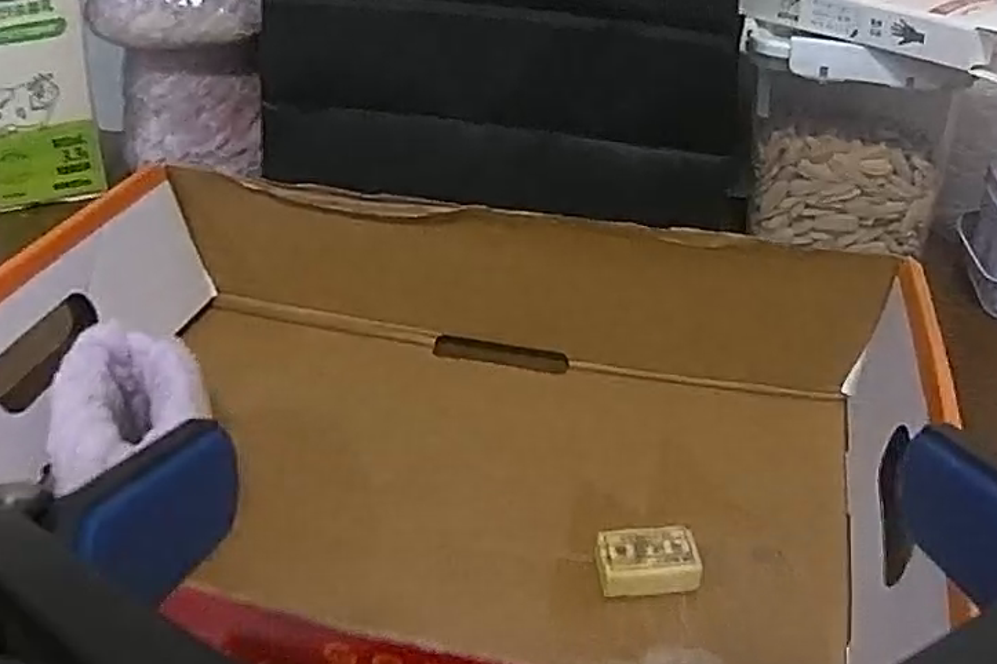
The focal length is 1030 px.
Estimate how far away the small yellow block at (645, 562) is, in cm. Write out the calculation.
Physical size ≈ 3.3 cm
Edge pixels: (596, 566), (701, 559)
Size in pixels = √((701 − 596)² + (566 − 559)²) = 105 px
Distance from the camera = focal length × physical size / size in pixels = 1030 × 3.3 / 105 = 32.4 cm
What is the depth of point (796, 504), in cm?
35.2
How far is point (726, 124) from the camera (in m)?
0.494
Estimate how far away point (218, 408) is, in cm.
38.7
